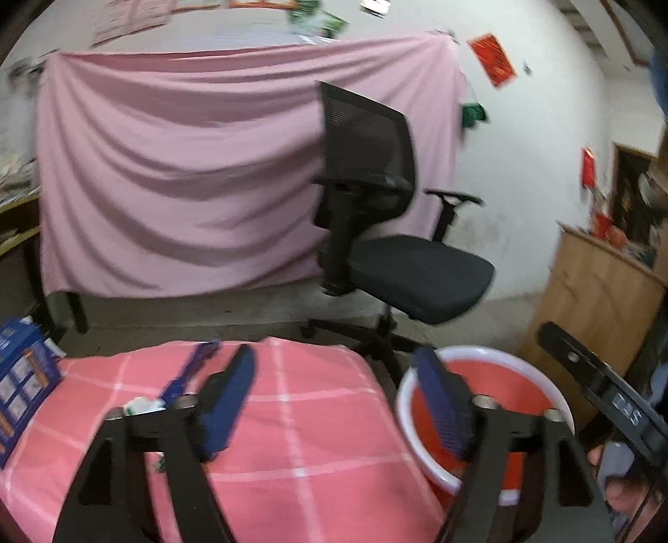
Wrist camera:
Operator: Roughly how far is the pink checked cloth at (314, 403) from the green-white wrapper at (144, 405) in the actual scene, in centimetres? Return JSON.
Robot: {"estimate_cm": 18.6}
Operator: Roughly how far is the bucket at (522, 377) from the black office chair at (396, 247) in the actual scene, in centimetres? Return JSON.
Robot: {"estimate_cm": 53.2}
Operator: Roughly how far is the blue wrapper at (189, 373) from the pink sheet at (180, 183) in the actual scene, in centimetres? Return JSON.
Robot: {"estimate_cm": 79.7}
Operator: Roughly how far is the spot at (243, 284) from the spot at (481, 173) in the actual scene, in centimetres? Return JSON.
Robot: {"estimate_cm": 133.5}
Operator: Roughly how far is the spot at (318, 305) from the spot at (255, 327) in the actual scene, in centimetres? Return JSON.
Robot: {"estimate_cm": 31.3}
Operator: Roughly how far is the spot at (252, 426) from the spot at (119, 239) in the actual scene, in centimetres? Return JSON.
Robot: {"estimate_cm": 95.2}
